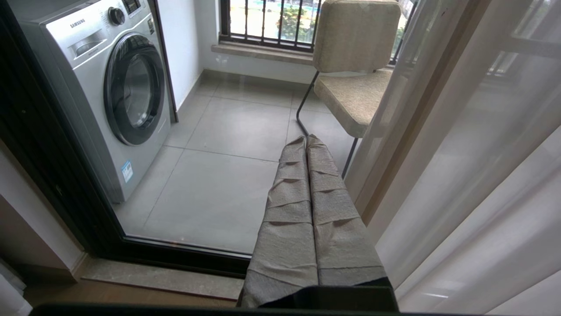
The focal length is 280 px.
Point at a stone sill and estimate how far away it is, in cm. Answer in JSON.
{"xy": [153, 277], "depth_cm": 106.5}
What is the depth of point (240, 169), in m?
1.532
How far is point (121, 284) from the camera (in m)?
1.041
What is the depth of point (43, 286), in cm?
100.4
